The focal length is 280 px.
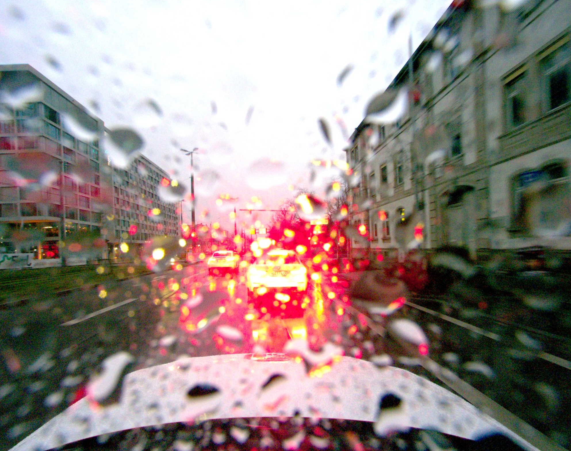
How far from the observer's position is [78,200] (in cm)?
5841

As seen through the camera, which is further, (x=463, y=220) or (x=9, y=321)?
(x=463, y=220)

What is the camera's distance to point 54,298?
8427 millimetres

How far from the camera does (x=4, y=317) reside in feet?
19.4

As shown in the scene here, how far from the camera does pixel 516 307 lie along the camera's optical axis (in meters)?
6.73

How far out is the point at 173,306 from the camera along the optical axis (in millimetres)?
7151

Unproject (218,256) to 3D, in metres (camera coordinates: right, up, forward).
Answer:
(-4.27, -1.96, 17.24)

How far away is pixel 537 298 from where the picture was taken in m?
7.29

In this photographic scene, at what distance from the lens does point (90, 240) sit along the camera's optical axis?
6128 centimetres

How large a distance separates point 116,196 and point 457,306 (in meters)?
80.3

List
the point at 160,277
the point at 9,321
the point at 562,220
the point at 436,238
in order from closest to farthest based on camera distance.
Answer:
the point at 9,321
the point at 562,220
the point at 160,277
the point at 436,238

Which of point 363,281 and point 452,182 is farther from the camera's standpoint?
point 452,182

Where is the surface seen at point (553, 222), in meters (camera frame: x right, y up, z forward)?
(8.94, 0.03, 10.20)

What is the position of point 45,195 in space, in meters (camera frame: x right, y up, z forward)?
(-45.23, 5.53, 49.45)

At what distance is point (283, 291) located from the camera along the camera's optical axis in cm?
754

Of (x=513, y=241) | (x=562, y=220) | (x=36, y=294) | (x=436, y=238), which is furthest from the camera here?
(x=436, y=238)

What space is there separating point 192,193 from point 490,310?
28.6 m

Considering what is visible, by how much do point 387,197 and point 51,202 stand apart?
59.6 meters

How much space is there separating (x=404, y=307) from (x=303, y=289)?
12.8ft

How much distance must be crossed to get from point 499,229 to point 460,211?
3.17m

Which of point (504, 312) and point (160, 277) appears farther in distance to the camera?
point (160, 277)

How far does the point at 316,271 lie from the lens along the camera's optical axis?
7.69 m

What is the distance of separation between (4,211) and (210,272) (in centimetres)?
5711
